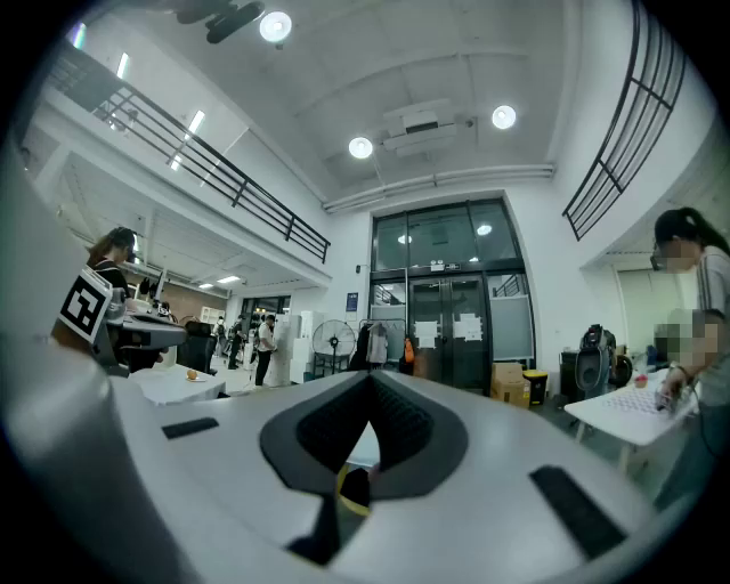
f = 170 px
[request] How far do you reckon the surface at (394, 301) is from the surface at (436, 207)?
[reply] around 2.76 m
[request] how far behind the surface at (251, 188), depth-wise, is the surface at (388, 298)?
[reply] around 1.36 m
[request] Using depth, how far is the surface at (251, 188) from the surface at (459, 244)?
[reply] around 4.58 m
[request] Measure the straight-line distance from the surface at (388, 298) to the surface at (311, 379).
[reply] around 2.52 m
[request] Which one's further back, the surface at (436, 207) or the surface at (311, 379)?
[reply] the surface at (436, 207)
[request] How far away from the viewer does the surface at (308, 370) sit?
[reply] around 3.41 m
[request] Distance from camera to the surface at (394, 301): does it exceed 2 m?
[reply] yes
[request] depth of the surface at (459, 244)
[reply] around 3.70 m
